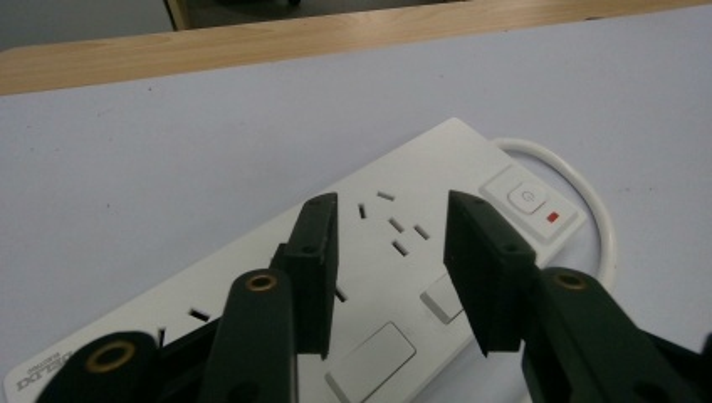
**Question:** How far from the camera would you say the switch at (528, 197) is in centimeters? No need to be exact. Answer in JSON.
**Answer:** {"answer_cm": 17}

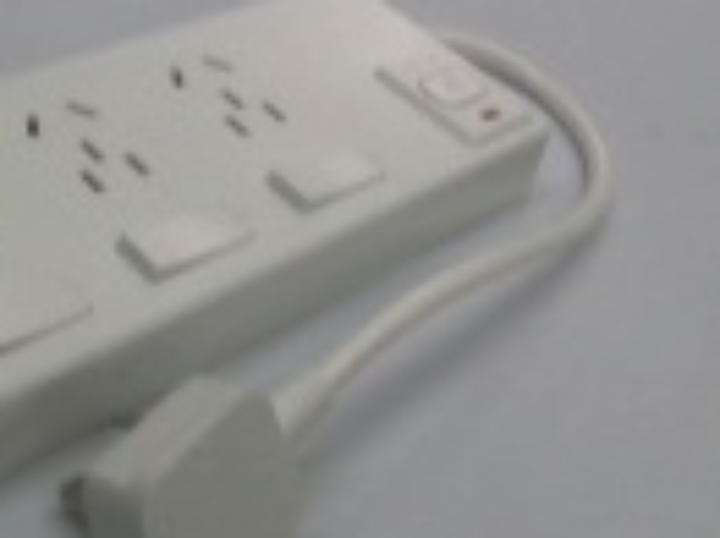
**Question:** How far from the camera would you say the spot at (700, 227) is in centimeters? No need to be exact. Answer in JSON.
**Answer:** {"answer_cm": 36}

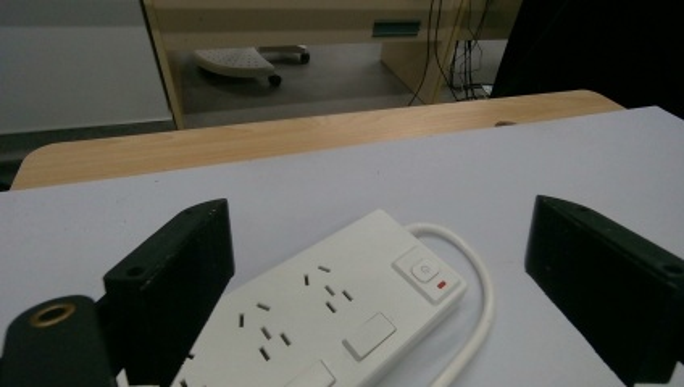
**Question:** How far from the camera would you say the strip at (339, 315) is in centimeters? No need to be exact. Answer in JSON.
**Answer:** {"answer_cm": 20}

